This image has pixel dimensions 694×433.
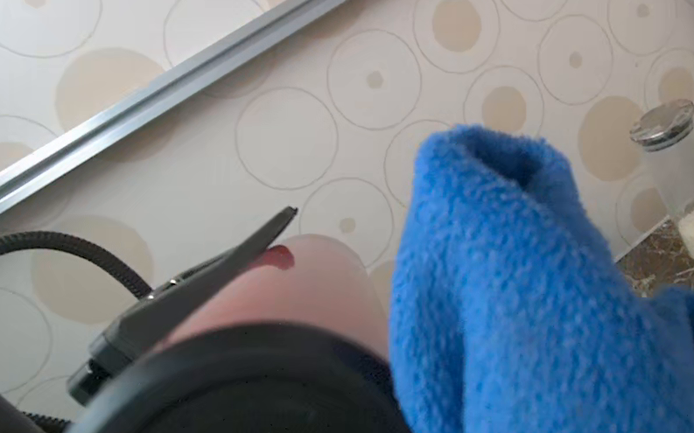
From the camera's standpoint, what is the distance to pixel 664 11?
67.2cm

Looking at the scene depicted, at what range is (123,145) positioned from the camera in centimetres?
66.4

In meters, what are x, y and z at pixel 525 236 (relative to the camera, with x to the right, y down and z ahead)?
(0.025, 0.003, 0.079)

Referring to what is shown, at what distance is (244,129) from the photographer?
26.34 inches

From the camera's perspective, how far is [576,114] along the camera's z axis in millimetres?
692

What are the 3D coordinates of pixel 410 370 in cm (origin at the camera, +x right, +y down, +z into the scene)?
(1.0, 2.0, 8.7)

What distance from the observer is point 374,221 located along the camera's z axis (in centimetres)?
70.2

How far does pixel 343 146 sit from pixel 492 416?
2.013 ft

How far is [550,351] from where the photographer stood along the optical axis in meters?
0.07

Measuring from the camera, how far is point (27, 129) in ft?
2.17

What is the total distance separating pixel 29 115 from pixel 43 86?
0.097 feet

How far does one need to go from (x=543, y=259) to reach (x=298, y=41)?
1.994ft

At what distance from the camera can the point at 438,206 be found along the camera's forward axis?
8.9cm

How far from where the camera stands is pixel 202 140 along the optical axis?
668 mm

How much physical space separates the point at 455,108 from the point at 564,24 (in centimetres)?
16.8

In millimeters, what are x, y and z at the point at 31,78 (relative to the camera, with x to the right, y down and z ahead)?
(-281, -125, 649)

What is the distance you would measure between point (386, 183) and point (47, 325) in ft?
1.18
